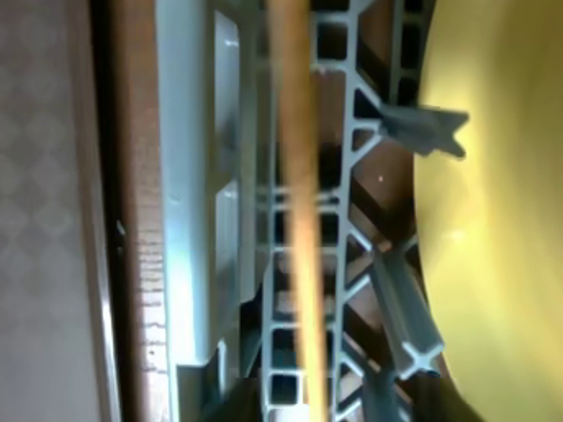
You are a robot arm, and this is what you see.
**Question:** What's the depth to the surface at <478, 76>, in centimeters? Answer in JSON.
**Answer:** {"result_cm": 17.8}

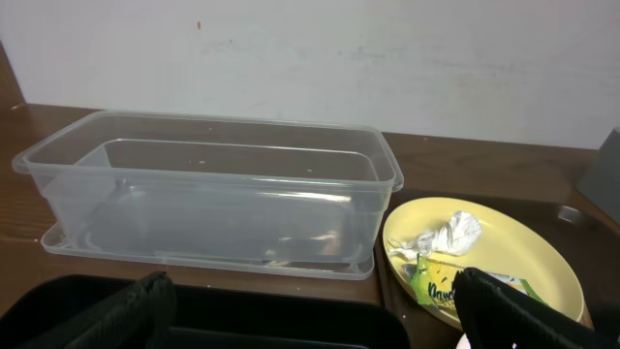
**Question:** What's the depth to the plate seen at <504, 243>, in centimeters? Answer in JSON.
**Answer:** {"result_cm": 35.3}

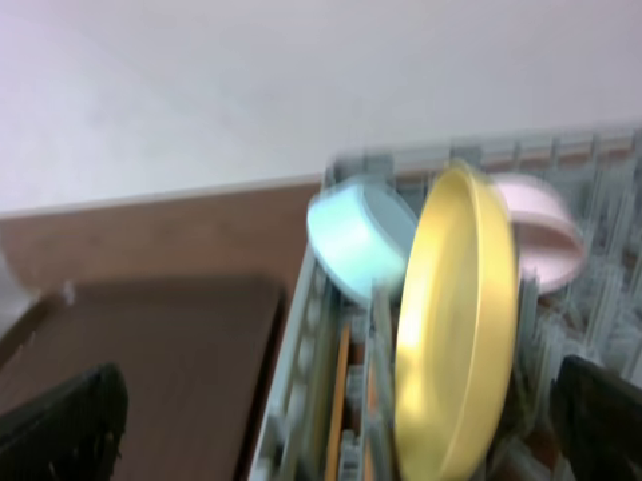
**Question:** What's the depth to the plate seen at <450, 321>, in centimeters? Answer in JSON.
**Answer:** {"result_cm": 29.0}

